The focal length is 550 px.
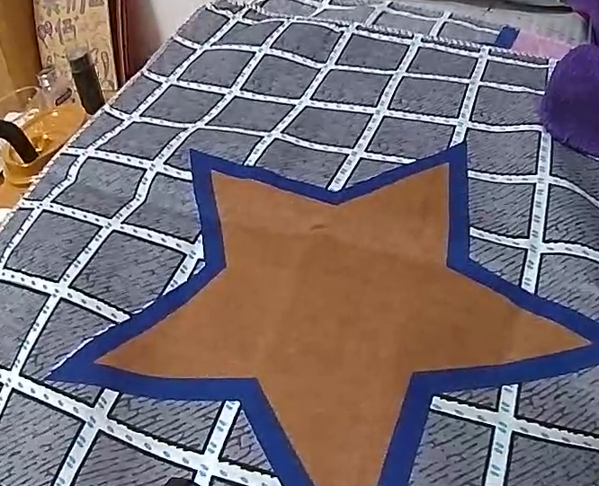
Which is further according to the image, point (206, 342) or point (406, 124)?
point (406, 124)

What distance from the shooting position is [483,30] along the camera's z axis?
336 mm

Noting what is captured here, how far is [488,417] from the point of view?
0.515ft

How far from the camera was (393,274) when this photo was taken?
201 millimetres

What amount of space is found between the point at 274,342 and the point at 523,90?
19.8 cm

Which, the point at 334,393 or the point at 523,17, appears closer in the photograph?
the point at 334,393

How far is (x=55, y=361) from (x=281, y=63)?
211mm

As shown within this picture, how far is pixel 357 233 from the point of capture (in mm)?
217

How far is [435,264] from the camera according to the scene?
20.2 cm

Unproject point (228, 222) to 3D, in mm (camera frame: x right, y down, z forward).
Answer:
(-29, -9, 228)

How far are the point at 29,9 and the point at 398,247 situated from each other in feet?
2.379

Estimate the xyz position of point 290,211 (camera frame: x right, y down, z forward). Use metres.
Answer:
(-0.004, -0.013, 0.229)

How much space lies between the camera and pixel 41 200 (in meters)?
0.246

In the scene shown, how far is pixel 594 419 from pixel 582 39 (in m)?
0.292

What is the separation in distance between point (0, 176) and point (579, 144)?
0.608 meters

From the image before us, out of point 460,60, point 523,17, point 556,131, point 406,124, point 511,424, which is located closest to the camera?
point 511,424

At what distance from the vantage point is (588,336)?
0.172 meters

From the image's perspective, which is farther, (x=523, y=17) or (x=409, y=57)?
(x=523, y=17)

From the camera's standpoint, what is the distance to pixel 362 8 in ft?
1.180

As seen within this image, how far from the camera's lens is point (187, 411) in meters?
0.172

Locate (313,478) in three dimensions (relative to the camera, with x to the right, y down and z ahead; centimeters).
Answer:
(0.2, 6.8, 15.1)

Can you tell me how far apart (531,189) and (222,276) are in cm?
13.4

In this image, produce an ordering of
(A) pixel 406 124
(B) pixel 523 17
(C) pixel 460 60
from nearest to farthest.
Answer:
(A) pixel 406 124, (C) pixel 460 60, (B) pixel 523 17
